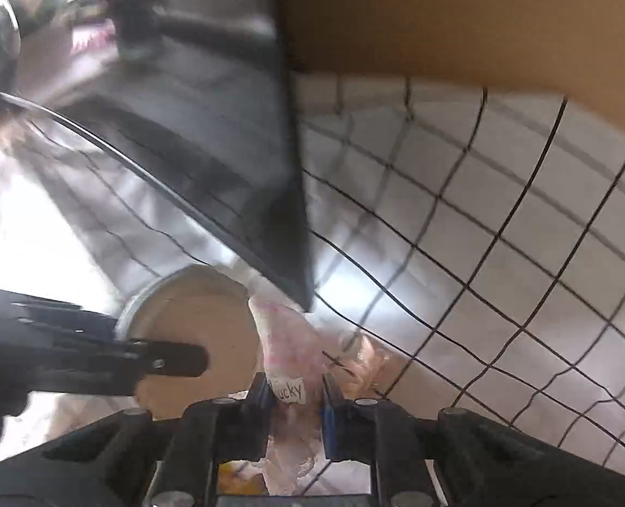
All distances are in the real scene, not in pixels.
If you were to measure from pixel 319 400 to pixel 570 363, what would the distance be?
0.696ft

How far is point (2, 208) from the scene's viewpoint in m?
0.437

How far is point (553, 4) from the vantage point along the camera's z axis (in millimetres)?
149

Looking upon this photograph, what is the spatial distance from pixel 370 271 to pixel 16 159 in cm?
53.6

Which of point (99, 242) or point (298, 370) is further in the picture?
point (99, 242)

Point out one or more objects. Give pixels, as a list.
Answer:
- pink-dotted bag (288,356)

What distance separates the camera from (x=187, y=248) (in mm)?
364

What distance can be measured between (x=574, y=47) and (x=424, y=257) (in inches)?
6.80

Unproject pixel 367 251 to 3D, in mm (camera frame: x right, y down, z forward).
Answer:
(42, -2, 306)

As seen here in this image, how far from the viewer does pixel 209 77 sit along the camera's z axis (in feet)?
0.534

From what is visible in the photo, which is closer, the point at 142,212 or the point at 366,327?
the point at 366,327

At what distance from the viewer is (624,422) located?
0.713 feet

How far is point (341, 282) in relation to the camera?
0.317 metres

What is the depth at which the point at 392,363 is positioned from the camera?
0.302 meters

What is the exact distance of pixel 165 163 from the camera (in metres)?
0.275

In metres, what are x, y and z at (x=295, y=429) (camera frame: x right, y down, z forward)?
(-0.005, 0.050, 0.109)

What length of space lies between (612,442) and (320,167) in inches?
12.95

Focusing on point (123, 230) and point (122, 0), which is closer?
point (122, 0)
